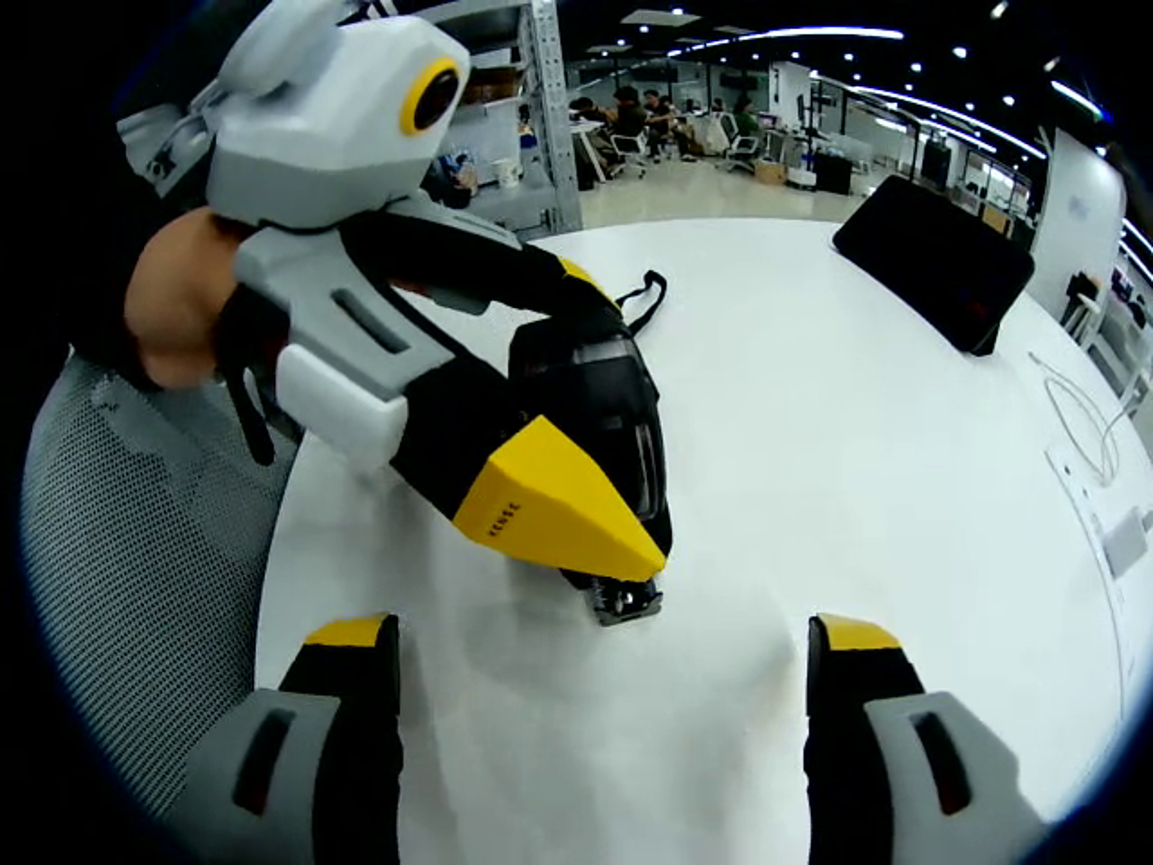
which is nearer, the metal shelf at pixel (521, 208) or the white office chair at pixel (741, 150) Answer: The metal shelf
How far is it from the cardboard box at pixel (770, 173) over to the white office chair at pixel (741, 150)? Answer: Roughly 0.626 m
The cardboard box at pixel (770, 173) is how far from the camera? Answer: Roughly 3.250 m
